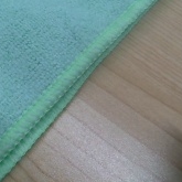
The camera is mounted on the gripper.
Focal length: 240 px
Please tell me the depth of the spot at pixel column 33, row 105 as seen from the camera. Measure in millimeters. Approximately 98 mm.
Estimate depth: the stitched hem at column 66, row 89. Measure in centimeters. It's about 10.5 cm away.
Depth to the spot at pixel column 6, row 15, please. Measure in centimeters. That's 11.6 cm.
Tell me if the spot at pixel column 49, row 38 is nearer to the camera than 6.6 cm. no
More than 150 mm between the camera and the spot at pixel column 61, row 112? no
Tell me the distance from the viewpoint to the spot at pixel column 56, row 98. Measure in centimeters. Looks like 10.2 cm.
